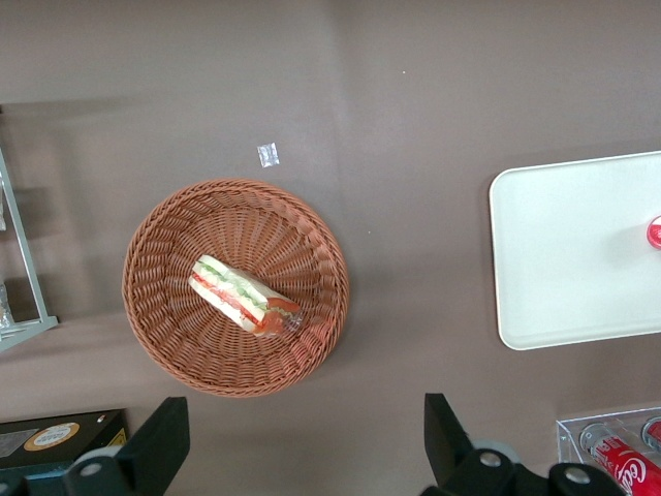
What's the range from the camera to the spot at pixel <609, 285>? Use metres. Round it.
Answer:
approximately 0.59 metres
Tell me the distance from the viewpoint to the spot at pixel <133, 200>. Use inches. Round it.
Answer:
approximately 22 inches
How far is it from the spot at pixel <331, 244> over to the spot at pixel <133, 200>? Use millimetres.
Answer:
approximately 289 millimetres
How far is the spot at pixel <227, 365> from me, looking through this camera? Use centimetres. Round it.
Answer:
approximately 57 centimetres
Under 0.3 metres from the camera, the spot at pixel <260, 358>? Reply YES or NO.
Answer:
NO
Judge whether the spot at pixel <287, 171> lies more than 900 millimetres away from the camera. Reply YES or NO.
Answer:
NO
